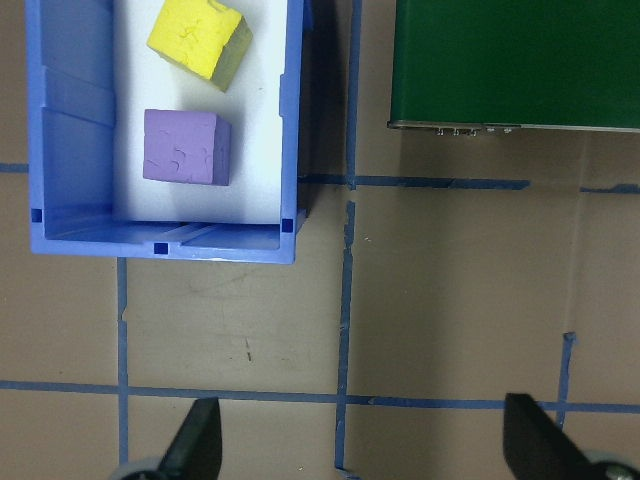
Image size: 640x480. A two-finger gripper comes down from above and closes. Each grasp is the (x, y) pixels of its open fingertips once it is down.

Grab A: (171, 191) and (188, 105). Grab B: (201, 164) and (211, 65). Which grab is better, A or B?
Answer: A

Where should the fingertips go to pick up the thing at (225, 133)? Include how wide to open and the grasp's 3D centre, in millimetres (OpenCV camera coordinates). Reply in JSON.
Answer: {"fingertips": [[175, 101], [186, 198]], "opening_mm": 86, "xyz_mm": [-128, -81, 414]}

